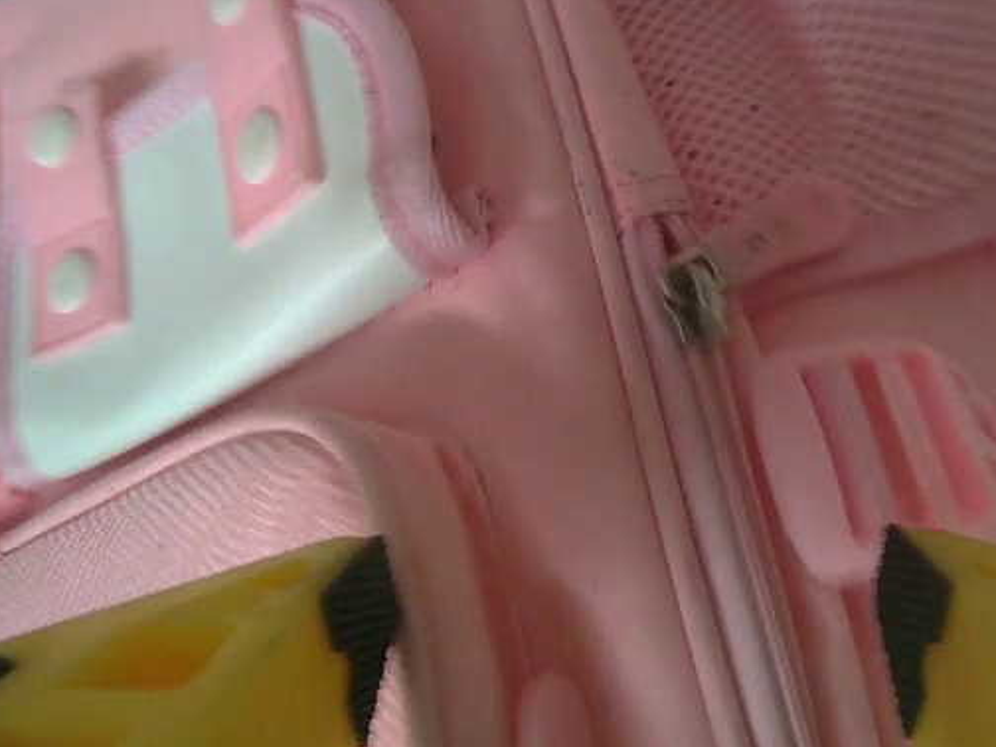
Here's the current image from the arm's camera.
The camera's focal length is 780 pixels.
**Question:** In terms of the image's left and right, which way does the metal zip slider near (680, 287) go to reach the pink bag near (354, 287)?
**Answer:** Left

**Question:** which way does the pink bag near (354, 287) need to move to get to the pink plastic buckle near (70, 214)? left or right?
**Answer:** Left

